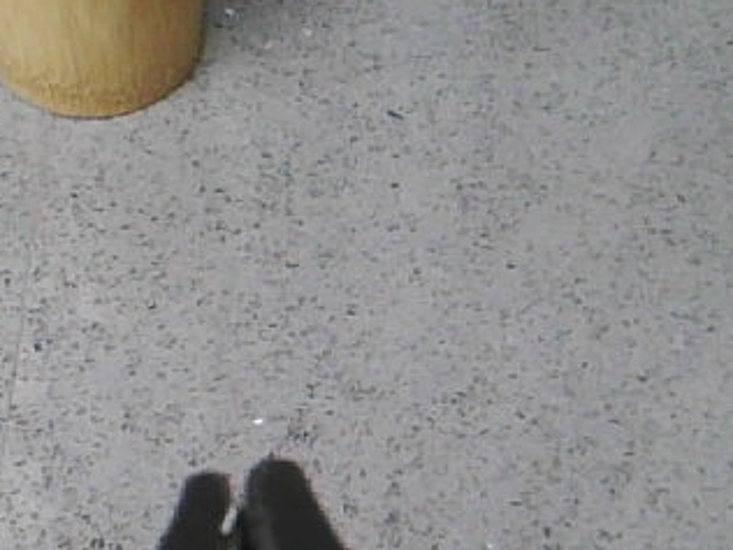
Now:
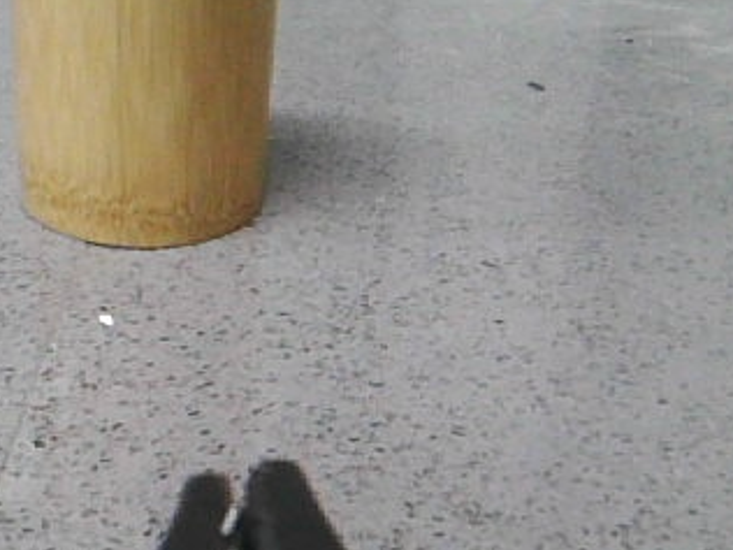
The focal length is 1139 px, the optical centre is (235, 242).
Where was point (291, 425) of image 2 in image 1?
[226, 314]
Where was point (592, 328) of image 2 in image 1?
[468, 187]
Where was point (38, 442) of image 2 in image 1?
[37, 345]
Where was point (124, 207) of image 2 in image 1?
[81, 91]
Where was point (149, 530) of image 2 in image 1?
[125, 425]
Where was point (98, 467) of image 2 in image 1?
[84, 367]
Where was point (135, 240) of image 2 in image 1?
[93, 112]
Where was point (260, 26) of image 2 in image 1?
out of view
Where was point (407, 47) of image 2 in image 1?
out of view
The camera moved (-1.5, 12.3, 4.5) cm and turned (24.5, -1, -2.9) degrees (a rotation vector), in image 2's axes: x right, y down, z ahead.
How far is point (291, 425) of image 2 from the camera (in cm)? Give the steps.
Same point in image 1: (226, 314)
Lens distortion: small
Without the rotation = (226, 314) rotated by (-24.5, 1, 2.9) degrees = (229, 850)
Disparity in y = 850 - 425 = 425 px
Pixels from centre = 850 - 242 = 608 px
Depth = (focal length * move down - pixels from centre * move ahead) / disparity = (1139 * 12.3 - 608 * 4.5) / 425 = (14009.7 - 2736) / 425 = 11273.7 / 425 = 26.5 cm
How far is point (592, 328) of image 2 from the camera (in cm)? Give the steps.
Same point in image 1: (468, 187)
Lens distortion: small
Without the rotation = (468, 187) rotated by (-24.5, 1, 2.9) degrees = (498, 711)
Disparity in y = 711 - 328 = 383 px
Pixels from centre = 711 - 242 = 469 px
Depth = (focal length * move down - pixels from centre * move ahead) / disparity = (1139 * 12.3 - 469 * 4.5) / 383 = (14009.7 - 2110.5) / 383 = 11899.2 / 383 = 31.1 cm
